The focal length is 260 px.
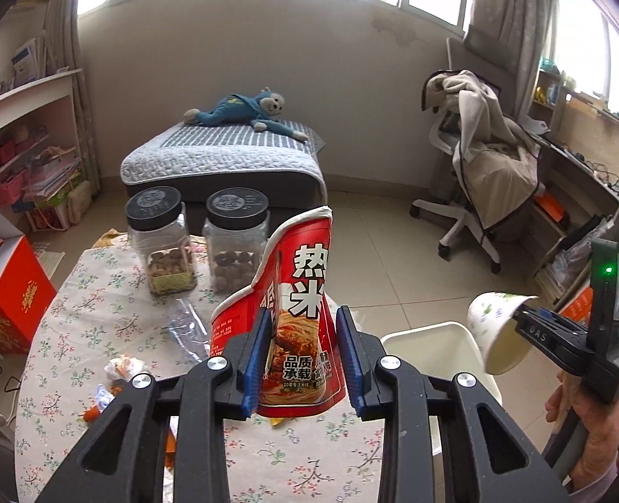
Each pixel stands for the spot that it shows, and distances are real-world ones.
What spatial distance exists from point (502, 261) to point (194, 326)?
1473mm

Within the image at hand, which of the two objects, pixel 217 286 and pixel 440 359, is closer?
pixel 217 286

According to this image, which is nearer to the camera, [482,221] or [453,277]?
[482,221]

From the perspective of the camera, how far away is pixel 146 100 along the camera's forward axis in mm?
868

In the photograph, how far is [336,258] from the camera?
94.7 cm

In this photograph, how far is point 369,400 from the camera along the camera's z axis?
6.3cm

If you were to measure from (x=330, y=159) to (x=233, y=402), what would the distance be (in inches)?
51.19

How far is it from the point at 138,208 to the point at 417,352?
0.555m

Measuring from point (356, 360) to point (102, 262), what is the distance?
0.560 metres

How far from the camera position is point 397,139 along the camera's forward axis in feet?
3.951

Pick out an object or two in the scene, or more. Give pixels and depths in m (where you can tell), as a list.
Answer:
- floral table [102,310]: 0.339 m
- bin [425,334]: 0.427 m
- clear plastic bottle [187,330]
- low bed [222,160]: 0.588 m
- draped office chair [483,165]: 0.729 m
- squashed red instant-noodle cup [301,310]: 0.098 m

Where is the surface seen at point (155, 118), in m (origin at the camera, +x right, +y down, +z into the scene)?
(-0.731, -0.639, 0.942)

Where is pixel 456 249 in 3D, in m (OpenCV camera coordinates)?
(0.727, -0.012, 1.119)

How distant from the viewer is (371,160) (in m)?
1.275

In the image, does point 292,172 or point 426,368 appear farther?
point 292,172

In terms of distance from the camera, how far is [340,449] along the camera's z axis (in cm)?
25.6

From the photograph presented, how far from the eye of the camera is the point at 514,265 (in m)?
1.119

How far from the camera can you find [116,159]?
1.011 meters
